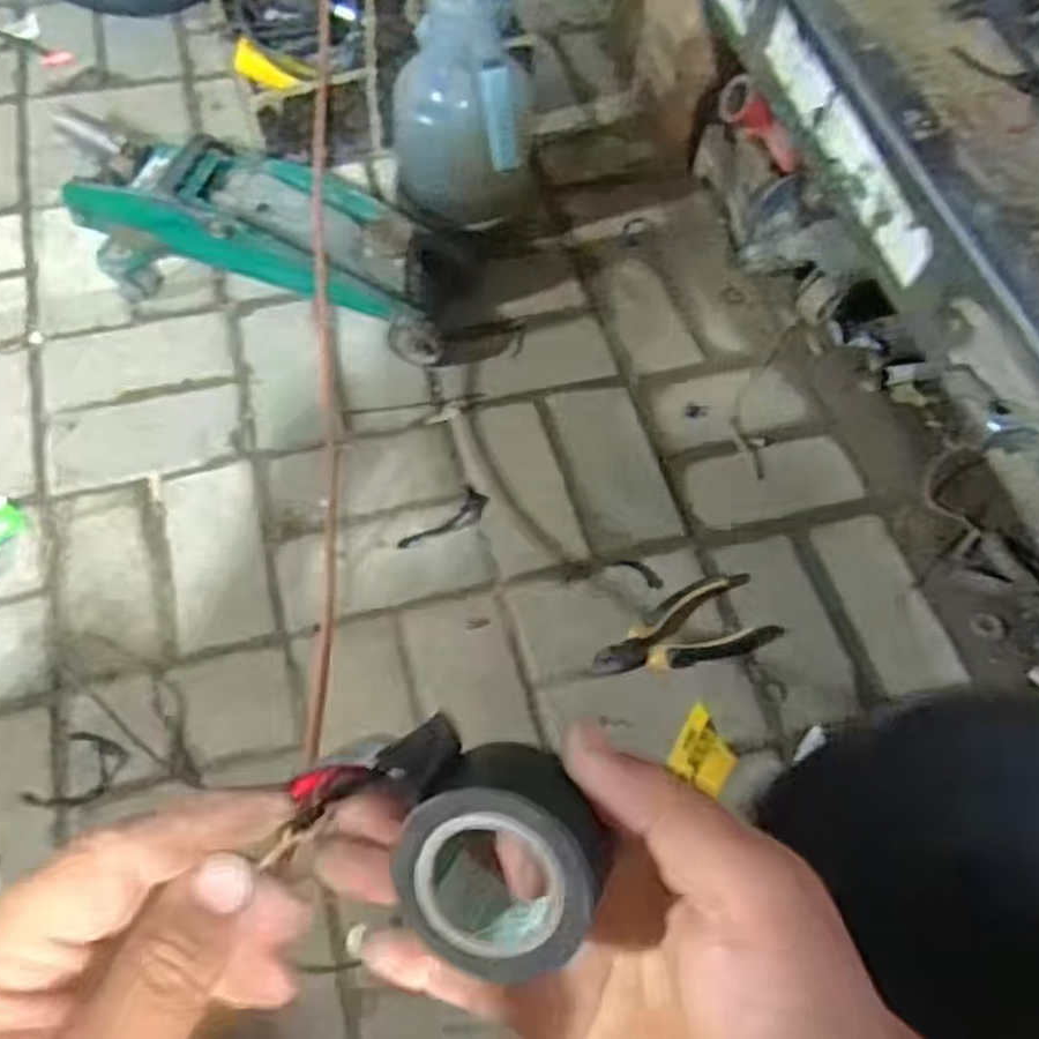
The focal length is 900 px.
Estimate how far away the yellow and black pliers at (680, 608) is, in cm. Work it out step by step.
Edges: (591, 664), (784, 627)
Actual size across the line of sight ≈ 17.5 cm
Size in the image = sqrt((784 - 591)^2 + (664 - 627)^2) = 197 px
Depth = focal length * actual size / size in the image = 900 * 17.5 / 197 = 79.9 cm
